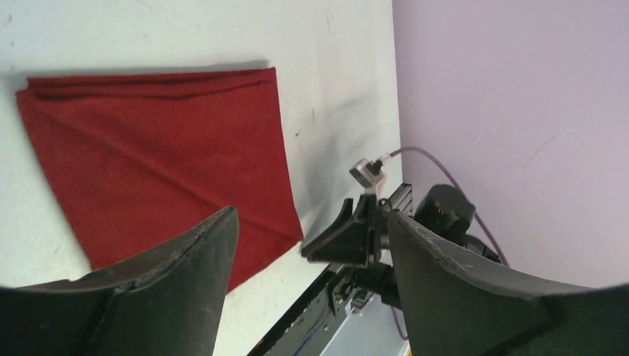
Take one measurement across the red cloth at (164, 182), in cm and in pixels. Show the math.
Real size ≈ 25.5 cm
Edges: (51, 187), (288, 177)
Size in the image = √((288 − 51)² + (187 − 177)²) = 237 px
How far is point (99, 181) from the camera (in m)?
0.26
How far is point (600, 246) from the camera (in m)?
0.66
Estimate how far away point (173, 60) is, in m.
0.30
